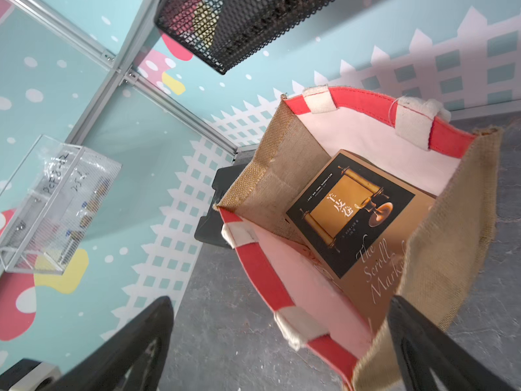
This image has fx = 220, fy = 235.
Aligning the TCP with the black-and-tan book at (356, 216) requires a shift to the right.
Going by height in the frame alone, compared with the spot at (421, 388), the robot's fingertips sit higher.
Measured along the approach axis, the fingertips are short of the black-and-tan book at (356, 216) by 19.3 cm.
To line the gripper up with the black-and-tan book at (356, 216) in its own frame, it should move 10.1 cm right and 7.8 cm down.
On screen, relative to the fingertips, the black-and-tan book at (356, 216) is higher.
